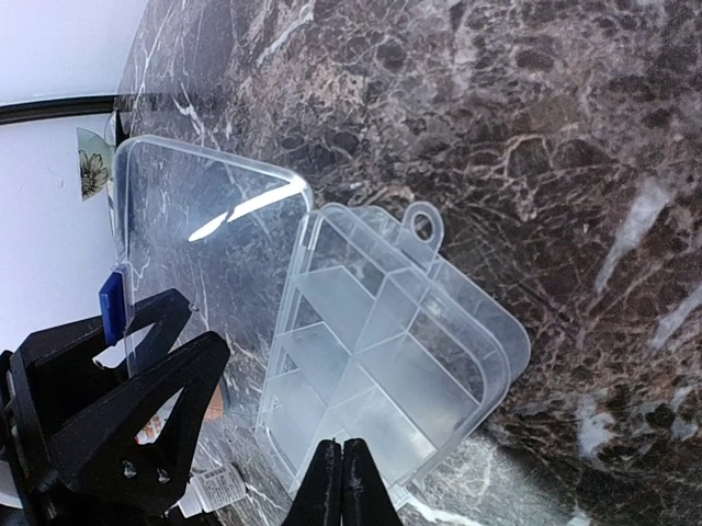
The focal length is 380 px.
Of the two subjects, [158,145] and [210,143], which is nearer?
[210,143]

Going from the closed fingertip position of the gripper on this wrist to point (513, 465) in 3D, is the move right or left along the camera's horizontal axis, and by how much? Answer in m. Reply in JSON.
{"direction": "right", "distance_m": 0.043}

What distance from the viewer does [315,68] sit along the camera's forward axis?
112 mm

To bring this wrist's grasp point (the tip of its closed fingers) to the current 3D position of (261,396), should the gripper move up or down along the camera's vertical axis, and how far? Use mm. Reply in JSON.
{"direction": "down", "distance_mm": 21}

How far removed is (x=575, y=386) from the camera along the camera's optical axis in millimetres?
65

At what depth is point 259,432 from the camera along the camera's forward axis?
0.677 ft

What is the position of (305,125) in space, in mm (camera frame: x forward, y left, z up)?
(122, 12, 47)

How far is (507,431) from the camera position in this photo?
7.9 centimetres

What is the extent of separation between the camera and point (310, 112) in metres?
0.118

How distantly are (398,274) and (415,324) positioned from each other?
1.4 centimetres

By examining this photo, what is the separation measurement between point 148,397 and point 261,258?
0.077 m

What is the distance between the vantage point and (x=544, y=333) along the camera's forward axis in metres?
0.070

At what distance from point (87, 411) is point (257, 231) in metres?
0.102

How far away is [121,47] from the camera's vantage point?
429mm

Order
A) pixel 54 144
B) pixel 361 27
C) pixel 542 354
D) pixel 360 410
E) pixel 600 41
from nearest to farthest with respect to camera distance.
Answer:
pixel 600 41
pixel 542 354
pixel 361 27
pixel 360 410
pixel 54 144

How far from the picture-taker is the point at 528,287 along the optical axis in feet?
0.235

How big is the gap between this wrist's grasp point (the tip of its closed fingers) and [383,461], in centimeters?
3.5

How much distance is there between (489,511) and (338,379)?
0.231 feet

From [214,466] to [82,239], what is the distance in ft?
1.671

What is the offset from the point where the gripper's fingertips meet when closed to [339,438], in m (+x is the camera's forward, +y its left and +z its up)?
(0.044, 0.001, -0.017)

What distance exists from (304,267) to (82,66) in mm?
601

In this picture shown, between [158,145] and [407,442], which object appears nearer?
[407,442]

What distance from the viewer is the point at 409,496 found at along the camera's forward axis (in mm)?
112

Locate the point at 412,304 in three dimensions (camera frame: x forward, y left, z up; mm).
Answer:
(98, -19, -11)

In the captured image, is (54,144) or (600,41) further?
(54,144)

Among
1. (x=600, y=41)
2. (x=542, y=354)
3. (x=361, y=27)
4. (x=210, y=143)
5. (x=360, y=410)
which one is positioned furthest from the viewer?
(x=210, y=143)

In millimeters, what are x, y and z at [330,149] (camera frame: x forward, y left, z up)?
(114, 3, 36)
